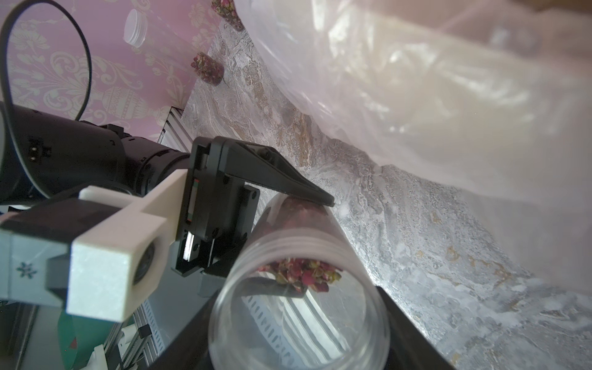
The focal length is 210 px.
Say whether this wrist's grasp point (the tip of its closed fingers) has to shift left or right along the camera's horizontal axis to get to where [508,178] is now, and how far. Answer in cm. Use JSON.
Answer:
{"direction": "right", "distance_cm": 4.9}

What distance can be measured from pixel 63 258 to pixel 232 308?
0.060 metres

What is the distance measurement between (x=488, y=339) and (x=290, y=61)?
33.0cm

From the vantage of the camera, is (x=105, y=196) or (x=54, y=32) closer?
(x=105, y=196)

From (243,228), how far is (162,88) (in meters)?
0.598

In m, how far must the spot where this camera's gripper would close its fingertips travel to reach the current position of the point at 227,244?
0.100

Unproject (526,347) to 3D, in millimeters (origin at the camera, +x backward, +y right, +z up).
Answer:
(-212, 235, -159)

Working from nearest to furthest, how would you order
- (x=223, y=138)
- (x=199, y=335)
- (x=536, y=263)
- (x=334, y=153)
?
(x=199, y=335), (x=223, y=138), (x=536, y=263), (x=334, y=153)

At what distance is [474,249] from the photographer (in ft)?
0.783

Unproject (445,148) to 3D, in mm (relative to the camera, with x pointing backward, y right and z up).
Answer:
(-53, 38, 8)

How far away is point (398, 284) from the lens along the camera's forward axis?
10.93 inches

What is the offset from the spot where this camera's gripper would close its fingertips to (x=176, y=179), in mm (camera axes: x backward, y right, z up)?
(-38, -78, 52)

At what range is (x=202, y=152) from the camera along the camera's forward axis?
14.5 centimetres

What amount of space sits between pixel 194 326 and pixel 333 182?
0.937 ft

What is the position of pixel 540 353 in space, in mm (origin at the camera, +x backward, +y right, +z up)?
(-207, 244, -161)

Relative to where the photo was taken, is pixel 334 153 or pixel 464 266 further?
pixel 334 153

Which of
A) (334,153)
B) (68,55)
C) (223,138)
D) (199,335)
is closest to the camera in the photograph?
(199,335)

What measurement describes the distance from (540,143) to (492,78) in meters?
0.014

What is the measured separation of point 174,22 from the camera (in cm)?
52.3

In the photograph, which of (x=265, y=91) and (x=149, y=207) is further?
(x=265, y=91)

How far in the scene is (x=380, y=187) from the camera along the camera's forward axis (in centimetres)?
29.7

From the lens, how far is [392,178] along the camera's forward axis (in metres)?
0.290

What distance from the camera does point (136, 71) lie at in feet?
1.738

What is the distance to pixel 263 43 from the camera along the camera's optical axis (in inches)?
3.84

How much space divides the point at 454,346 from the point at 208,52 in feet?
2.344

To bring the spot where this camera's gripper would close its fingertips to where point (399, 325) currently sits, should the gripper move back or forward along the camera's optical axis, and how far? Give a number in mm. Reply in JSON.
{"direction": "back", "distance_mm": 25}

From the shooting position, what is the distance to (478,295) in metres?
0.234
